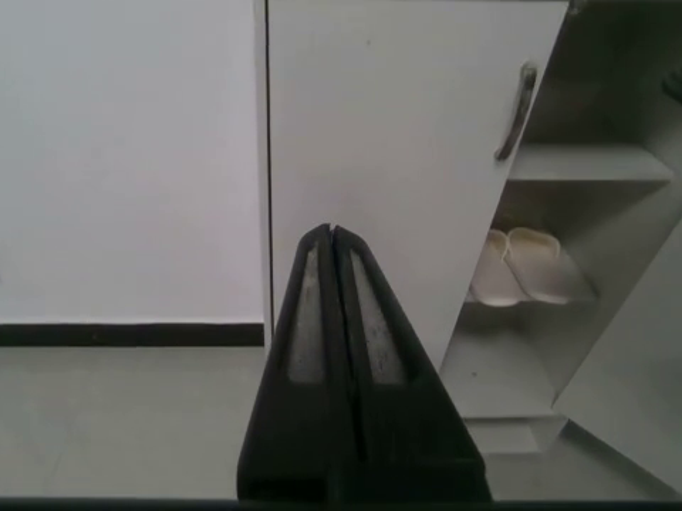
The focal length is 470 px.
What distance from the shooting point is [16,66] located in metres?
0.697

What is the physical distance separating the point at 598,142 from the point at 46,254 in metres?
1.033

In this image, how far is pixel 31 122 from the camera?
2.467 ft

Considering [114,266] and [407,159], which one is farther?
[114,266]

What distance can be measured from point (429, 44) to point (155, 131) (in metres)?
0.524

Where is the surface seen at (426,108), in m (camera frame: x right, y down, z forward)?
(0.087, -0.152, 0.496)

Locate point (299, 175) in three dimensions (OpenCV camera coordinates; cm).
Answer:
(-4.8, -9.0, 52.1)

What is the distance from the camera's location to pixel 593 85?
0.839m

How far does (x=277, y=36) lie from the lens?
42.9 centimetres

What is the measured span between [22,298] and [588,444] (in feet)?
4.280

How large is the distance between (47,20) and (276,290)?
543 millimetres

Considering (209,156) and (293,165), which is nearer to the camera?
(293,165)

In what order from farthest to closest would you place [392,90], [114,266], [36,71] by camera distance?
[114,266]
[36,71]
[392,90]

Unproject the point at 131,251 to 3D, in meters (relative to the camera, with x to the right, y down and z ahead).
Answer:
(-0.439, -0.007, 0.935)

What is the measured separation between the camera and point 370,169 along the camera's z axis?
53.2 centimetres

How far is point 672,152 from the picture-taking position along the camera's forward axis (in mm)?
683

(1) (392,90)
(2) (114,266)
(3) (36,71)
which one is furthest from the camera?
(2) (114,266)

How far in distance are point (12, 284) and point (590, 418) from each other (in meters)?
1.198

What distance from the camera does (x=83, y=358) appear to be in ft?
3.438

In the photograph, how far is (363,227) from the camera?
579 millimetres

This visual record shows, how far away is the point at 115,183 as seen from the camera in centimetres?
83.7

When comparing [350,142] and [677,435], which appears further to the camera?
[677,435]

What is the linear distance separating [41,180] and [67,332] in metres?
0.400
